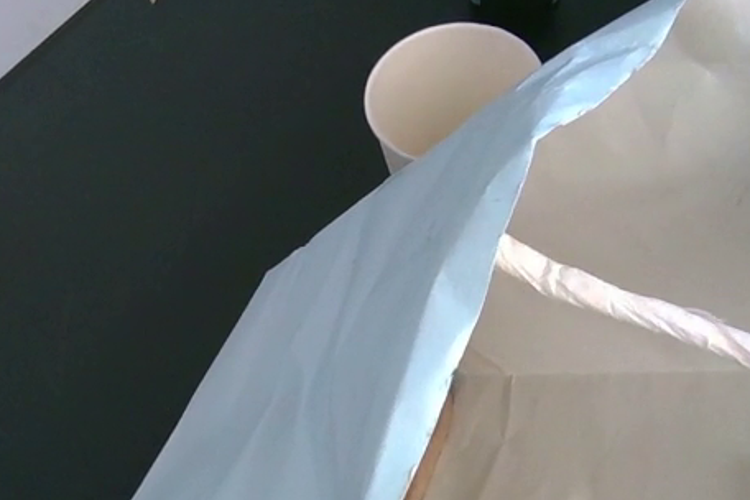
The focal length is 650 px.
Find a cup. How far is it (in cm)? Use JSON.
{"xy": [444, 71], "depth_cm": 34.4}
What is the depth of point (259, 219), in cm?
43.8
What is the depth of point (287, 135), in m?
0.461
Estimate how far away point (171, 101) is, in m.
0.492
